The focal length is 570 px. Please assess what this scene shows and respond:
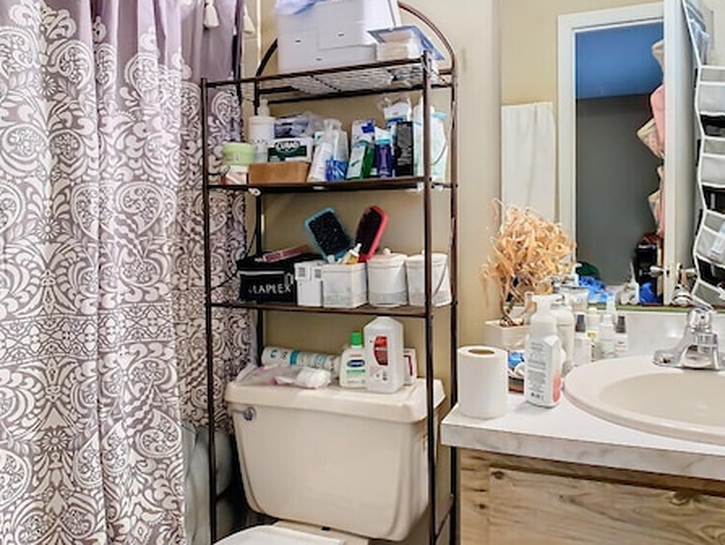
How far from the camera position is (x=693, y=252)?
131 cm

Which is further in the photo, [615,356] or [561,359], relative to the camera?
[615,356]

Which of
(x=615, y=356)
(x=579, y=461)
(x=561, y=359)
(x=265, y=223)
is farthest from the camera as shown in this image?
(x=265, y=223)

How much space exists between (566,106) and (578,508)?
2.97 ft

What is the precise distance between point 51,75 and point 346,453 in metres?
1.03

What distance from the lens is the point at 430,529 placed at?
4.41 feet

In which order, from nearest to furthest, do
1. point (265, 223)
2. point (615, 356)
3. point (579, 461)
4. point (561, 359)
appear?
1. point (579, 461)
2. point (561, 359)
3. point (615, 356)
4. point (265, 223)

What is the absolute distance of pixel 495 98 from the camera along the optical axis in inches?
54.9

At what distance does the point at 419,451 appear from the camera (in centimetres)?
137

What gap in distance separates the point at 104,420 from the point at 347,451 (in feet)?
1.77

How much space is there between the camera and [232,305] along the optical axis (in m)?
1.43

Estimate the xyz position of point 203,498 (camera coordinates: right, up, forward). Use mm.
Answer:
(-411, -586, 1543)

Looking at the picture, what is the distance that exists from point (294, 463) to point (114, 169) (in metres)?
0.81

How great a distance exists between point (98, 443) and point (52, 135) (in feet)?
1.99

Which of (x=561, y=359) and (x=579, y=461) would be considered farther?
(x=561, y=359)

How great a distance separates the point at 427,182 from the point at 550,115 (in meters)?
0.40

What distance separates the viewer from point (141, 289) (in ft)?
4.14

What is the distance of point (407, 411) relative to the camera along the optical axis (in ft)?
4.27

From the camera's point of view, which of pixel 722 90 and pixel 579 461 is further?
pixel 722 90

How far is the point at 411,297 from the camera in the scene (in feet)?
4.44

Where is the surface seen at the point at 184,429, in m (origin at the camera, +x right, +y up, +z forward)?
(-0.45, -0.40, 1.51)

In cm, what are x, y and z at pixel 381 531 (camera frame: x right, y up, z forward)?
(5, -61, 139)

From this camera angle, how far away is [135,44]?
1219mm
